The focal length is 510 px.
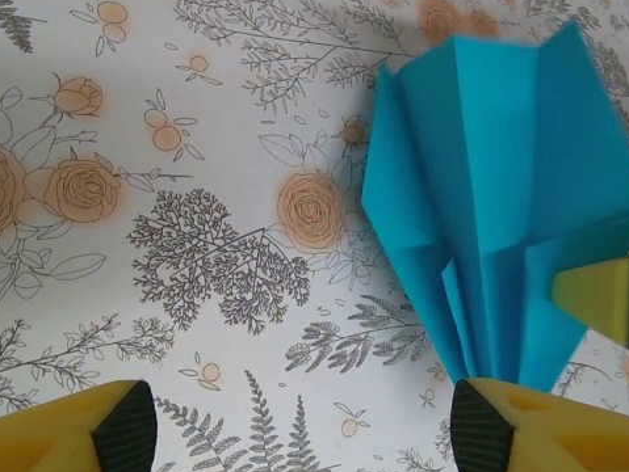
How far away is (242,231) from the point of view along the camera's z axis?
23.2 centimetres

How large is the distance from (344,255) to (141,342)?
10.7 centimetres

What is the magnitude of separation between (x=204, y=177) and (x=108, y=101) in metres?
0.051

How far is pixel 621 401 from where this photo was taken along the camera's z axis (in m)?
0.356

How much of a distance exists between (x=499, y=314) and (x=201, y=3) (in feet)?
0.672

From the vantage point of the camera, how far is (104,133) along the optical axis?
20.8 cm

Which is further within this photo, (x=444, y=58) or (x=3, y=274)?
(x=444, y=58)

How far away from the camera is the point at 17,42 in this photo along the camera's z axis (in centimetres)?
19.6

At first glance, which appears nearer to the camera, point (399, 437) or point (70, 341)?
point (70, 341)

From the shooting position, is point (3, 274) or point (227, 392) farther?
point (227, 392)

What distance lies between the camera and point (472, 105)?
0.242m

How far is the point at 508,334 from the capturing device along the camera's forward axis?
0.783ft

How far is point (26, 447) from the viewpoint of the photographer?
0.070 metres

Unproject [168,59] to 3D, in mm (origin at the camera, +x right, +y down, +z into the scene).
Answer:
(-67, -81, 229)

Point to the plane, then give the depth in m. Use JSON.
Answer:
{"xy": [499, 177], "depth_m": 0.248}

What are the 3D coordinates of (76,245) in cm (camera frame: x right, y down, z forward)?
(-9.2, 0.4, 19.4)

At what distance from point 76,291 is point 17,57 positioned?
0.317 feet

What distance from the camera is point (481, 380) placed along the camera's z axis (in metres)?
0.089
